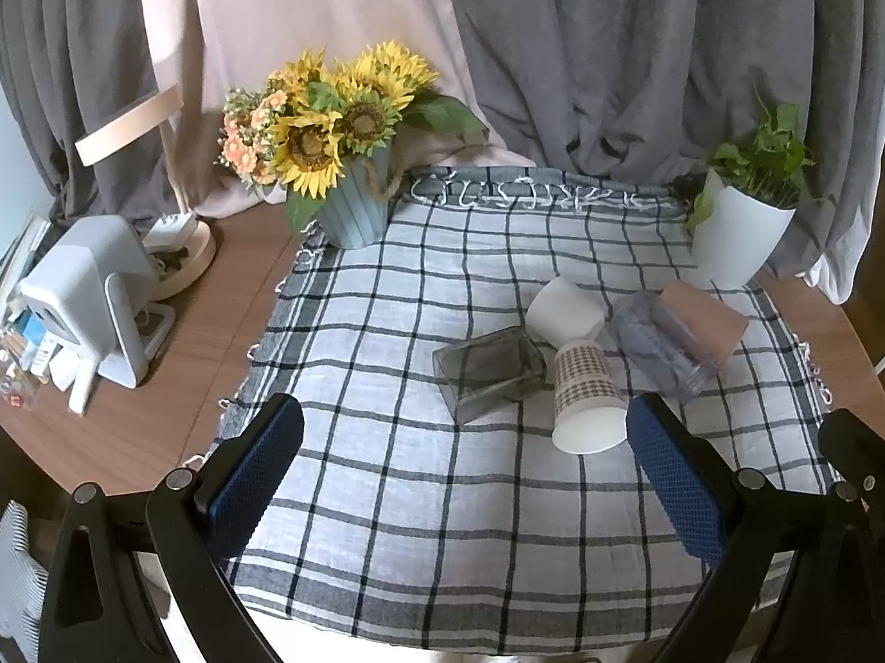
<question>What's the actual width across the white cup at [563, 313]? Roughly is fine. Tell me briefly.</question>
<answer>The white cup at [563, 313]: about 3 inches.</answer>
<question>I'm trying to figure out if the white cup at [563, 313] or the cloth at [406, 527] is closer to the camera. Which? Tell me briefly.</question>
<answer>The cloth, it seems.</answer>
